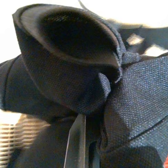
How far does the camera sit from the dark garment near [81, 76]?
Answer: It's about 0.07 meters away.
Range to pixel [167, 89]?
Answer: Depth: 0.07 meters.
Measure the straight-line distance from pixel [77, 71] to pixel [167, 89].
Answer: Looks like 0.05 meters.
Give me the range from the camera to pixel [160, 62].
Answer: Approximately 0.07 meters.
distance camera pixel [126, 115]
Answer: That's 0.06 meters.
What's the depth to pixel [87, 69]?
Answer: It's roughly 0.06 meters from the lens.
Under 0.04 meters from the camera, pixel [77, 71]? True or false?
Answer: False.
